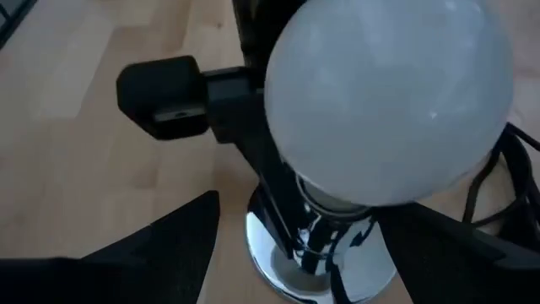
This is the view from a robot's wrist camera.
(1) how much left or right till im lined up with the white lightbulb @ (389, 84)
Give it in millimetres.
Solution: 16 millimetres right
